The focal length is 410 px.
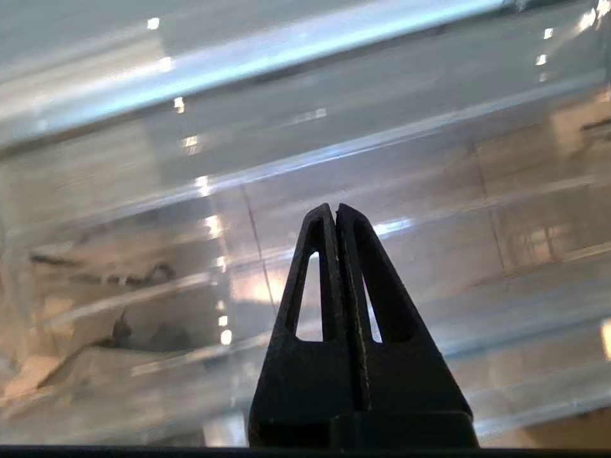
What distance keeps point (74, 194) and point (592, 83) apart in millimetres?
380

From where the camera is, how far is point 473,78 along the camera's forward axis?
0.292m

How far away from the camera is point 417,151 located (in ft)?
0.976

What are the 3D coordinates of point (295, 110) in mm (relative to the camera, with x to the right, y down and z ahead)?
(-7, -85, 295)

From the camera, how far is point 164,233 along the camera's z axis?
0.306m

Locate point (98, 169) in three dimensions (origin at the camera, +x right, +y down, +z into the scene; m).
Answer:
(-0.153, -0.044, 0.299)

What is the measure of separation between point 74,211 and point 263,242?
5.61 inches

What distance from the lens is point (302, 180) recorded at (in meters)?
0.301

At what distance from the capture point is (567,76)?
0.941 feet

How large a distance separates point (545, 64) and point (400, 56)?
0.102 metres

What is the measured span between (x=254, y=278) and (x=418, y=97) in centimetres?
17.8

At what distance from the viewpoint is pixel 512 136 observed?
29.3cm

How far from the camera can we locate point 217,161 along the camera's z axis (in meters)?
0.299

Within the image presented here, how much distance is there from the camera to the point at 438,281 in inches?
12.01

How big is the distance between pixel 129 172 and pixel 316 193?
0.454 feet

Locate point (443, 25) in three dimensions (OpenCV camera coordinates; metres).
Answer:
(0.098, -0.144, 0.290)

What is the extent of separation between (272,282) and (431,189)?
0.136m

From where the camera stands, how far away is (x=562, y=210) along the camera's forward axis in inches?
11.49
